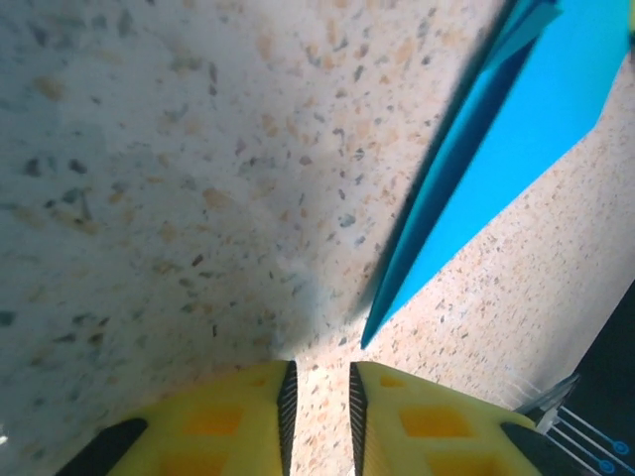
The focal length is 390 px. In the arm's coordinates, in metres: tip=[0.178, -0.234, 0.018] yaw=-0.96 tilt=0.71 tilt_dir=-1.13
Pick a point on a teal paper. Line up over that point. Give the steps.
Teal paper: at (539, 93)
Where the gripper would land: (299, 355)
Error right in the picture ≈ 0.093 m
Error up in the picture ≈ 0.051 m
Picture right, in the arm's axes = (cos(yaw), sin(yaw)) = (cos(-0.96), sin(-0.96)) = (0.574, -0.819)
Picture up, in the arm's axes = (-sin(yaw), cos(yaw)) = (0.819, 0.574)
Move = error right * picture right + error up * picture up = 0.093 * (0.574, -0.819) + 0.051 * (0.819, 0.574) = (0.095, -0.047) m
Target = tip + move = (0.178, -0.234) + (0.095, -0.047) = (0.273, -0.281) m
Distance to move = sqrt(0.095^2 + (-0.047)^2) = 0.106 m
Already lined up (within 0.02 m)? 0.106 >= 0.02, so no
